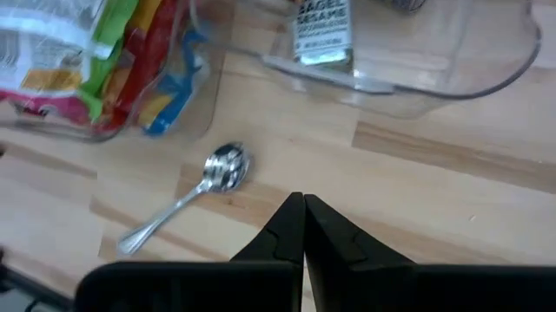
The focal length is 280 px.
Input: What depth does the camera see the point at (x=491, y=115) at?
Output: 8.3 in.
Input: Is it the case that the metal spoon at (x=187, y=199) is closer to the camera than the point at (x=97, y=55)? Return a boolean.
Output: False
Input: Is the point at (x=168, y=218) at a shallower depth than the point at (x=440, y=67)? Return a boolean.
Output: False
